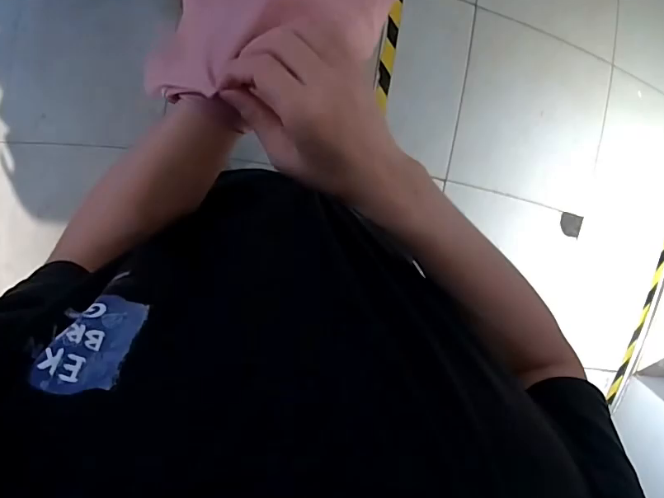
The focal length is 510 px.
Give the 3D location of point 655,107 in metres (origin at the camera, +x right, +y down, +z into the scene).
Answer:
(1.302, -0.607, 1.680)

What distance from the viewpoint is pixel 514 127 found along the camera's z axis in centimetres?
150.4

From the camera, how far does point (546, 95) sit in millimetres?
1499

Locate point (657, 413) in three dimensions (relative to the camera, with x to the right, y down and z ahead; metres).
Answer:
(0.977, 0.430, 1.212)

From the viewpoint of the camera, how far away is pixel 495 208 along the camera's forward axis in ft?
5.020

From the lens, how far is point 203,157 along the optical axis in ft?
1.312

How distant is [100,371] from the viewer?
8.19 inches

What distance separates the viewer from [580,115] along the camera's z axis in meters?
1.544

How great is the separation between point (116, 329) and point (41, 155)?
49.97 inches

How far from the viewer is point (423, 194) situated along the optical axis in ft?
1.239

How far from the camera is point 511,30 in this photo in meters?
1.460

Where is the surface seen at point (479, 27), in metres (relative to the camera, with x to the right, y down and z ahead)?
(0.475, -0.702, 1.445)

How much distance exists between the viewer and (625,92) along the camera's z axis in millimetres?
1611
